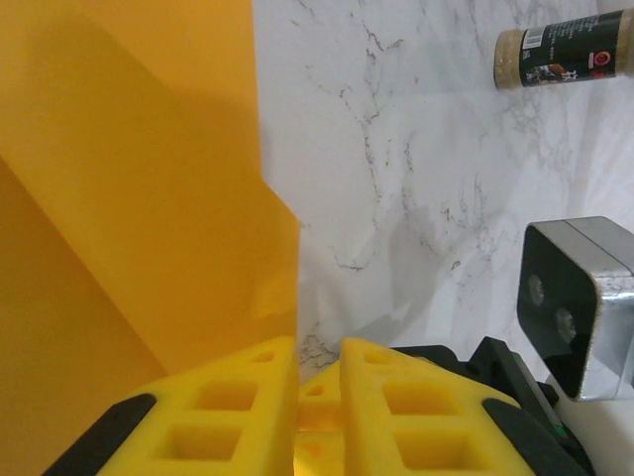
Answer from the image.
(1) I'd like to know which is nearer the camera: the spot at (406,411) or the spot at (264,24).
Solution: spot at (406,411)
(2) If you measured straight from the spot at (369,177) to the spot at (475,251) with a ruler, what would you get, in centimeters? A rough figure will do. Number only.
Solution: 16
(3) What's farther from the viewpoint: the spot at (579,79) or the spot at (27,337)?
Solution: spot at (579,79)
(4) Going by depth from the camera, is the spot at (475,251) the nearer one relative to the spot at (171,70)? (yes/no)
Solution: no
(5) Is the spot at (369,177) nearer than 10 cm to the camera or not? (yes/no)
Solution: no
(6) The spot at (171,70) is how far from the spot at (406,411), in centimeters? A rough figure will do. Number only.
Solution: 9
